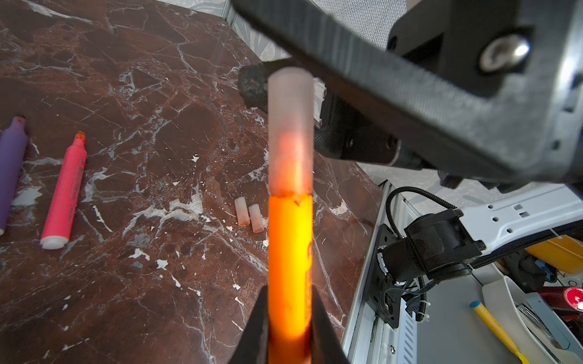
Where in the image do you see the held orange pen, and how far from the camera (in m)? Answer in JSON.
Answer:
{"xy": [290, 246], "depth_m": 0.060}

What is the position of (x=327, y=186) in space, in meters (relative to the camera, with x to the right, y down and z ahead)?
(0.080, 0.011, 0.446)

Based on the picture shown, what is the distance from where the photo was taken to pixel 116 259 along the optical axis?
190 mm

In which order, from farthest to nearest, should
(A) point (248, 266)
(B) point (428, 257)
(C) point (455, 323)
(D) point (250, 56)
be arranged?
(D) point (250, 56)
(C) point (455, 323)
(B) point (428, 257)
(A) point (248, 266)

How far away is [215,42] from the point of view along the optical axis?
1.714 feet

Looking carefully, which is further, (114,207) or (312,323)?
(114,207)

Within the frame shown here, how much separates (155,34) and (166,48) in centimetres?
4.0

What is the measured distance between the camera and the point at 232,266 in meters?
0.245

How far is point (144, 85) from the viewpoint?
1.055ft

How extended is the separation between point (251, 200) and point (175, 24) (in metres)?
0.441

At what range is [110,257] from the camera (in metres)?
0.188

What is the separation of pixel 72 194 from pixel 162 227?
80 mm

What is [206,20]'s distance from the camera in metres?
0.564

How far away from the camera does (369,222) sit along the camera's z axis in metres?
0.465

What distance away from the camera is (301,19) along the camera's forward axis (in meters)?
0.046

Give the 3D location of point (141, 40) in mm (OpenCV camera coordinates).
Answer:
(-272, -240, 372)

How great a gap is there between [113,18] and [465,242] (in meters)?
0.667

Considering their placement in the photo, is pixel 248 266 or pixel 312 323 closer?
pixel 312 323
